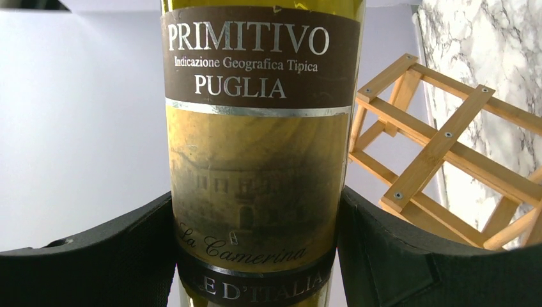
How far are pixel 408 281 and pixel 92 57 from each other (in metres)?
0.870

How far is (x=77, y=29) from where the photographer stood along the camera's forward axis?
29.18 inches

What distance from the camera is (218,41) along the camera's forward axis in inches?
3.07

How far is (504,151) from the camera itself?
0.411m

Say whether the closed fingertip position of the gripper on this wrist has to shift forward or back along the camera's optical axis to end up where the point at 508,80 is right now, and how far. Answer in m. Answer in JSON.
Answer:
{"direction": "forward", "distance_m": 0.256}

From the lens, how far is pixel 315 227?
99 millimetres

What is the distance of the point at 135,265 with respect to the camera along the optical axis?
0.282ft

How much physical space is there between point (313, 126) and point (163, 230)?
71 mm

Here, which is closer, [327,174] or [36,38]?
[327,174]

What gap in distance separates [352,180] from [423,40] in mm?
385

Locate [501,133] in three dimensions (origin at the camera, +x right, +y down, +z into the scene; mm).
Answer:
(349, -36, 419)

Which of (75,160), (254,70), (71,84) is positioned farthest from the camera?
(71,84)

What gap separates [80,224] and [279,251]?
672 mm

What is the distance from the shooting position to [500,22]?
42.2cm

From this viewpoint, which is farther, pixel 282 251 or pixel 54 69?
pixel 54 69

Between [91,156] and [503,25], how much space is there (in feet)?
2.717

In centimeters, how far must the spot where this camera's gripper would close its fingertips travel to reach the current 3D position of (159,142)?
56.5

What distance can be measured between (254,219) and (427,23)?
745mm

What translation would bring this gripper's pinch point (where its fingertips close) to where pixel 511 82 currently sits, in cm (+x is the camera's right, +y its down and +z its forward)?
(35.5, -12.7, 25.1)

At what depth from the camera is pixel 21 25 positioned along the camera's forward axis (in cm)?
74.5

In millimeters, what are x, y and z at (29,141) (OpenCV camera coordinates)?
(-579, -37, 650)

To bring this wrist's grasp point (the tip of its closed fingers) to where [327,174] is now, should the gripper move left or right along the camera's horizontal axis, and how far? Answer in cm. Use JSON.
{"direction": "right", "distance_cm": 2.6}

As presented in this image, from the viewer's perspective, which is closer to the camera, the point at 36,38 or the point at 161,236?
the point at 161,236

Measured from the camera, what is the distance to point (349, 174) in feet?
2.037

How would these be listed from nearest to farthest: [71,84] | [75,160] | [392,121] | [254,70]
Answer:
[254,70], [392,121], [75,160], [71,84]

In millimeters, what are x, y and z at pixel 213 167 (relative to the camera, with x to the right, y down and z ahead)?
(-19, 3, 87)

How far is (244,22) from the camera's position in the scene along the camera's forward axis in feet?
0.245
